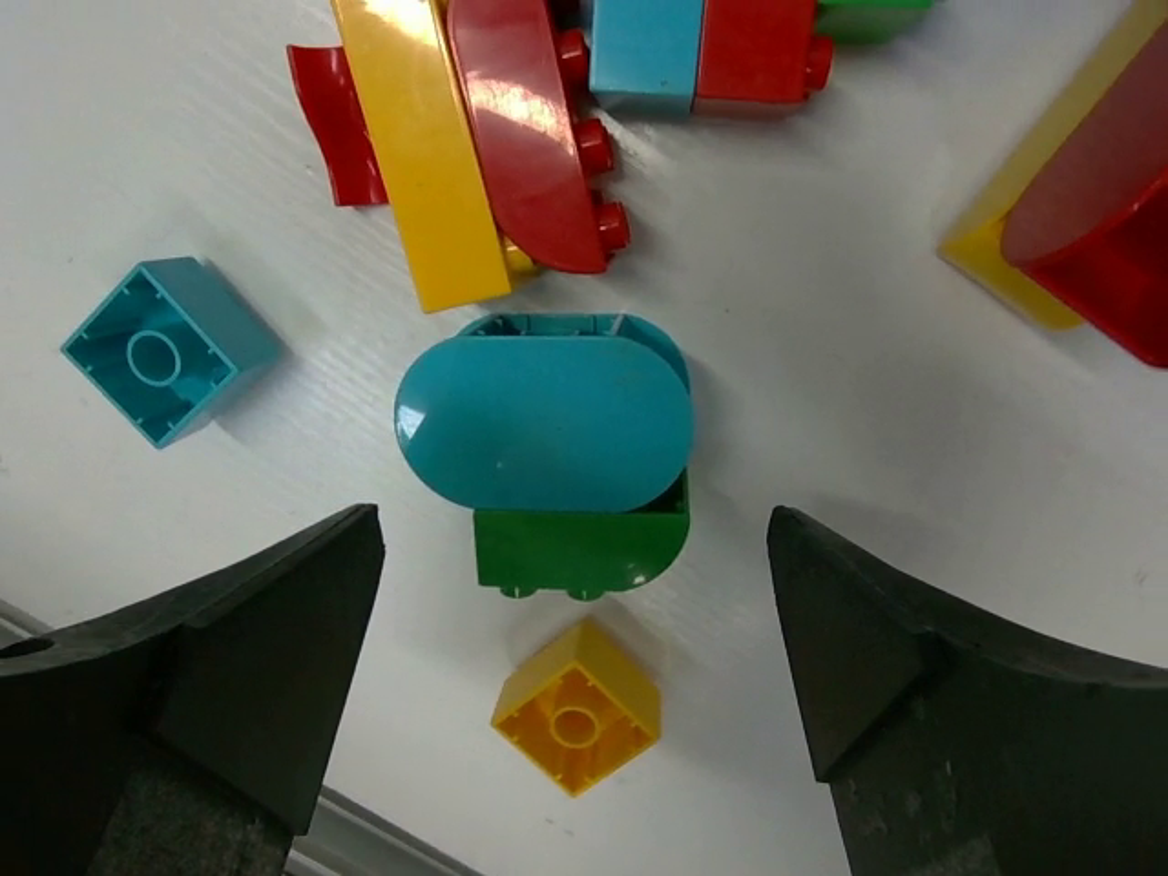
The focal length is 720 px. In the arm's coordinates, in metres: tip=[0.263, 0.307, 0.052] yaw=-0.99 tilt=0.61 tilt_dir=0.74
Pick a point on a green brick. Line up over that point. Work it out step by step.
Green brick: at (581, 546)
Spot straight below the gripper: (575, 516)
Offset right in the picture ≈ 0.001 m
Offset up in the picture ≈ -0.008 m
Picture right, in the arm's axes = (cos(yaw), sin(yaw)) = (cos(-0.99), sin(-0.99)) = (0.549, -0.836)
Picture up, in the arm's axes = (-sin(yaw), cos(yaw)) = (0.836, 0.549)
Move = offset right * picture right + offset up * picture up = 0.001 * (0.549, -0.836) + (-0.008) * (0.836, 0.549) = (-0.006, -0.005) m
Goal = tip + move = (0.263, 0.307) + (-0.006, -0.005) = (0.257, 0.302) m
Distance to move = sqrt((-0.006)^2 + (-0.005)^2) = 0.008 m
Lined up to begin with (within 0.02 m)? 0.008 < 0.02, so yes
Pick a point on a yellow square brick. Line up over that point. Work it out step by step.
Yellow square brick: at (577, 705)
Spot straight below the gripper: (575, 516)
Offset right in the picture ≈ -0.003 m
Offset up in the picture ≈ -0.057 m
Picture right, in the arm's axes = (cos(yaw), sin(yaw)) = (cos(-0.99), sin(-0.99)) = (0.549, -0.836)
Picture up, in the arm's axes = (-sin(yaw), cos(yaw)) = (0.836, 0.549)
Move = offset right * picture right + offset up * picture up = -0.003 * (0.549, -0.836) + (-0.057) * (0.836, 0.549) = (-0.049, -0.029) m
Goal = tip + move = (0.263, 0.307) + (-0.049, -0.029) = (0.214, 0.278) m
Distance to move = sqrt((-0.049)^2 + (-0.029)^2) = 0.057 m
Lined up to begin with (within 0.02 m)? 0.057 >= 0.02, so no
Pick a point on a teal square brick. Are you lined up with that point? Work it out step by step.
Teal square brick: at (168, 349)
Spot straight below the gripper: (575, 516)
Offset right in the picture ≈ -0.098 m
Offset up in the picture ≈ 0.033 m
Picture right, in the arm's axes = (cos(yaw), sin(yaw)) = (cos(-0.99), sin(-0.99)) = (0.549, -0.836)
Picture up, in the arm's axes = (-sin(yaw), cos(yaw)) = (0.836, 0.549)
Move = offset right * picture right + offset up * picture up = -0.098 * (0.549, -0.836) + 0.033 * (0.836, 0.549) = (-0.026, 0.100) m
Goal = tip + move = (0.263, 0.307) + (-0.026, 0.100) = (0.237, 0.407) m
Distance to move = sqrt((-0.026)^2 + 0.100^2) = 0.103 m
Lined up (within 0.02 m)? 0.103 >= 0.02, so no
